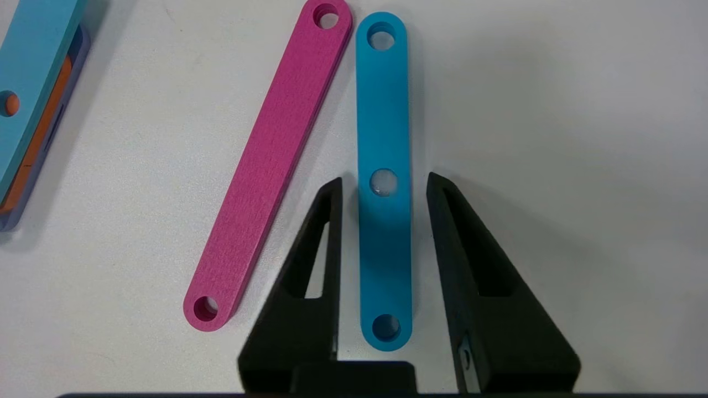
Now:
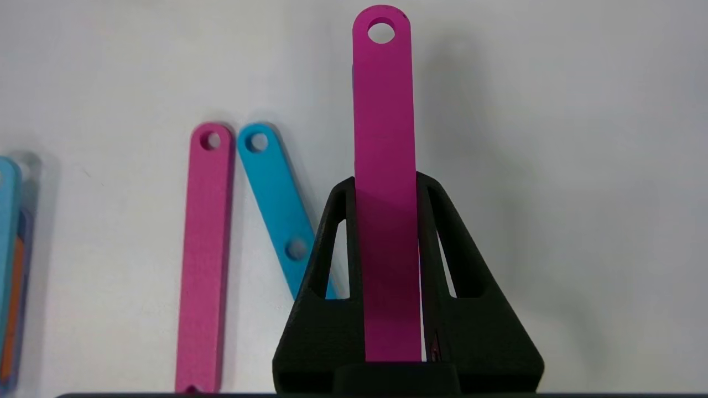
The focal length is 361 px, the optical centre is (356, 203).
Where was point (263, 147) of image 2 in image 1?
[385, 47]
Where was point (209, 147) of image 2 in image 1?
[320, 25]
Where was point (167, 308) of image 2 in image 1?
[207, 199]
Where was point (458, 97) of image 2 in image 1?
[645, 67]
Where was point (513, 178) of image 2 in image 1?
[677, 190]
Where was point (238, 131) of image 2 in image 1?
[361, 19]
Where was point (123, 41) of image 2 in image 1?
out of view
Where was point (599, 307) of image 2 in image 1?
out of view
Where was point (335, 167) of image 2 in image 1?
[462, 101]
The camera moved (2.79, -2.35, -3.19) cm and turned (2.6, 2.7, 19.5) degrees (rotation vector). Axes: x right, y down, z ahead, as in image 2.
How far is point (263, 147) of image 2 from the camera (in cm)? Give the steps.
Same point in image 1: (385, 47)
Lens distortion: small
With the camera's turn undone = (385, 47) rotated by (-2.6, -2.7, -19.5) degrees = (318, 68)
Shift in y = 68 - 147 = -79 px
Pixels from centre = 68 - 203 = -135 px
Depth = (focal length * move down - pixels from centre * move ahead) / shift = (361 * (-2.35) - (-135) * (-3.19)) / (-79) = (-848.35 - 430.65) / (-79) = -1279 / (-79) = 16.2 cm
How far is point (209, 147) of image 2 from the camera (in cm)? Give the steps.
Same point in image 1: (320, 25)
Lens distortion: small
With the camera's turn undone = (320, 25) rotated by (-2.6, -2.7, -19.5) degrees = (250, 68)
Shift in y = 68 - 147 = -79 px
Pixels from centre = 68 - 203 = -135 px
Depth = (focal length * move down - pixels from centre * move ahead) / shift = (361 * (-2.35) - (-135) * (-3.19)) / (-79) = (-848.35 - 430.65) / (-79) = -1279 / (-79) = 16.2 cm
